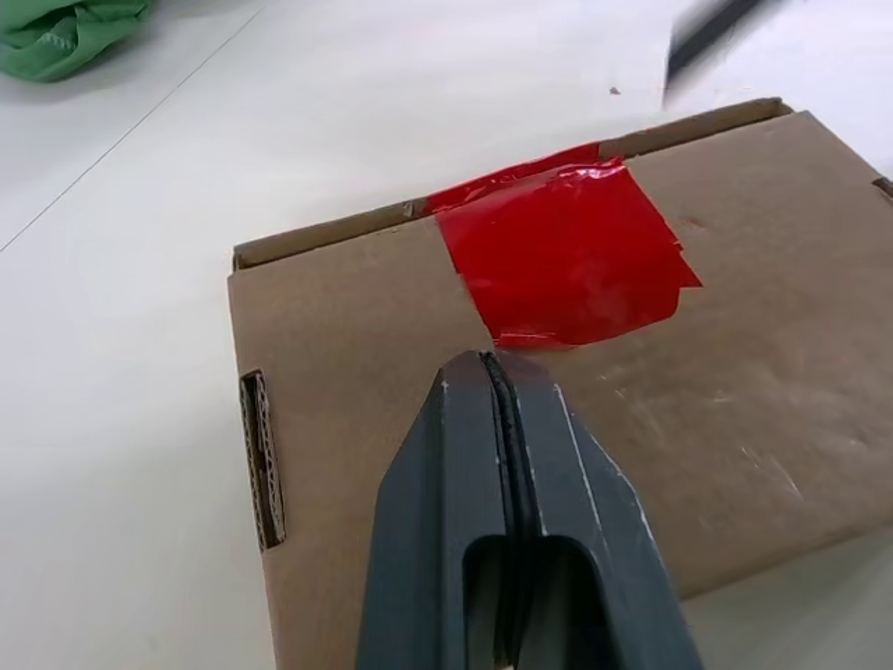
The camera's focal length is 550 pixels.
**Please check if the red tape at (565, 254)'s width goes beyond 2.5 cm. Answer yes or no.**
Yes.

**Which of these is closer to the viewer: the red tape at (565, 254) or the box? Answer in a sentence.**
Of the red tape at (565, 254) and the box, the camera is closer to the box.

